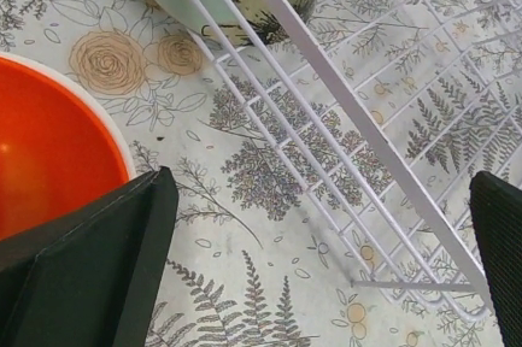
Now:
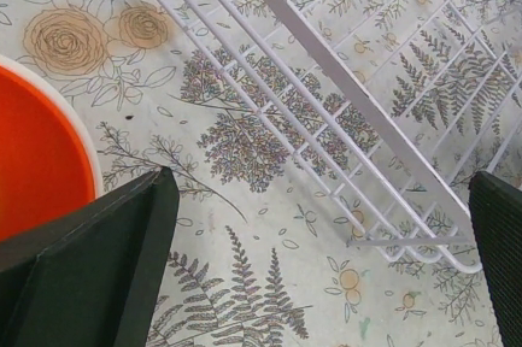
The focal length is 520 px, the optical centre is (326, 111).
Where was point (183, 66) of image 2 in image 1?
[214, 94]
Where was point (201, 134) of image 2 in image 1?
[226, 160]
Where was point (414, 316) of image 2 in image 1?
out of view
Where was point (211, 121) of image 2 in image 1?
[236, 148]
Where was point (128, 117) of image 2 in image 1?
[159, 138]
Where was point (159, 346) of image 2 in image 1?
out of view
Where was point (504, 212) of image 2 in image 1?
on the gripper
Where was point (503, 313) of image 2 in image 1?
on the gripper
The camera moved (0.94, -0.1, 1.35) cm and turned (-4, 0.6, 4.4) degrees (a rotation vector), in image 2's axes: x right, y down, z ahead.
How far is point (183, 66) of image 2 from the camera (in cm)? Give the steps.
Same point in image 1: (214, 94)
Lens distortion: small
Without the rotation = (214, 94) rotated by (4, -0.6, -4.4) degrees = (205, 66)
Parallax in x = 205 - 183 = 22 px
Pixels from centre = 205 - 326 = -121 px
Depth = (focal length * move right - pixels from centre * move ahead) / parallax = (520 * 0.94 - (-121) * 1.35) / 22 = (488.8 - (-163.35)) / 22 = 652.15 / 22 = 29.6 cm
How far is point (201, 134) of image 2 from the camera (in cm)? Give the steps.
Same point in image 1: (226, 160)
Lens distortion: small
Without the rotation = (226, 160) rotated by (4, -0.6, -4.4) degrees = (223, 131)
Parallax in x = 223 - 201 = 22 px
Pixels from centre = 223 - 326 = -103 px
Depth = (focal length * move right - pixels from centre * move ahead) / parallax = (520 * 0.94 - (-103) * 1.35) / 22 = (488.8 - (-139.05)) / 22 = 627.85 / 22 = 28.5 cm
